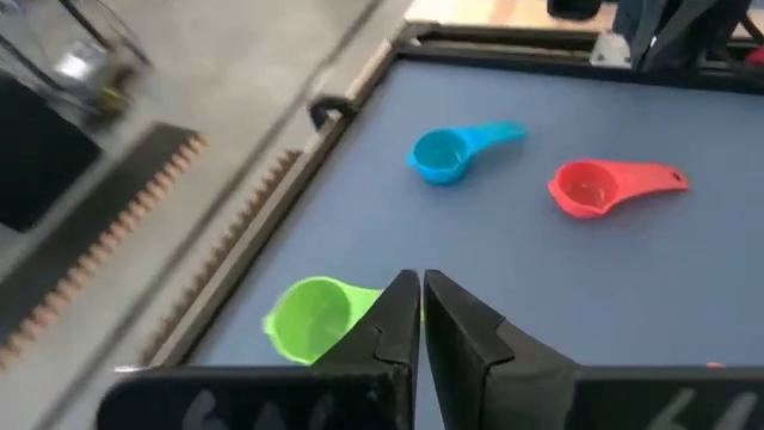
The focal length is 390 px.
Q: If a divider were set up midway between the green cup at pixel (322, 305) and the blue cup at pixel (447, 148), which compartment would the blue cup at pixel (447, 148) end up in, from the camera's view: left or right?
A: Right
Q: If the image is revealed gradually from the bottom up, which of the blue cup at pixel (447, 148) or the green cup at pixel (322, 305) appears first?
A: The green cup
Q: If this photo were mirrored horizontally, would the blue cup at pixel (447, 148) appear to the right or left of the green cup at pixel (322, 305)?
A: Left
